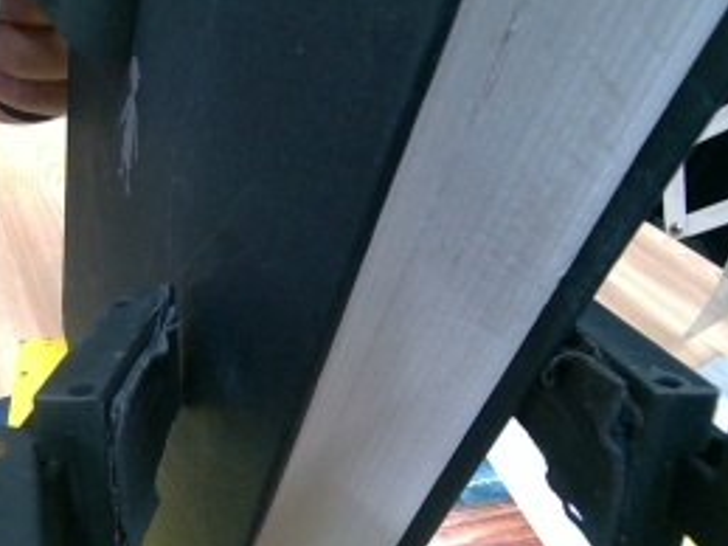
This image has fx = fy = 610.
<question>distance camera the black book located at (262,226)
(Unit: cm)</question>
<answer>Roughly 6.9cm from the viewpoint.</answer>
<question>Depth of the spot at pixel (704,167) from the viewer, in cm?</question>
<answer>Roughly 198.9cm from the viewpoint.</answer>
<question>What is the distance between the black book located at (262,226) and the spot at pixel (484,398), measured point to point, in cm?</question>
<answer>About 3.1cm apart.</answer>
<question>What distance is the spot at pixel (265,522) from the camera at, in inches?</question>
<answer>3.0in or so.</answer>
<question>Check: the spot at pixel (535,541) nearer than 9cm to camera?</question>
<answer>no</answer>
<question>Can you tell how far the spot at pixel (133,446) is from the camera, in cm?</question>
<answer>6.9cm, roughly.</answer>
